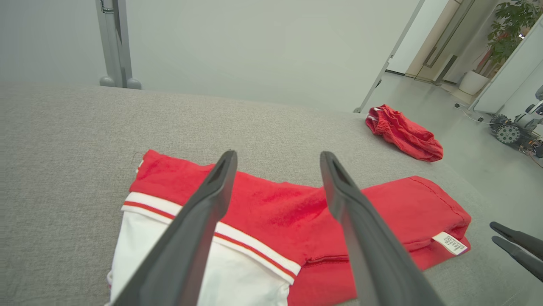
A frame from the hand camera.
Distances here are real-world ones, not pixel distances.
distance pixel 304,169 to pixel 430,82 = 177.2in.
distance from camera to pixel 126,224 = 6.2in.
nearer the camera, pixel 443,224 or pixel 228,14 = Pixel 443,224.
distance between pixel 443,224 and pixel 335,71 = 27.1in.
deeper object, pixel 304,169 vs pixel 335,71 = Pixel 335,71.
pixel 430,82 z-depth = 143.0in.
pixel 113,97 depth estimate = 12.7in.
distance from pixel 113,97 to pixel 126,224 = 10.2in.
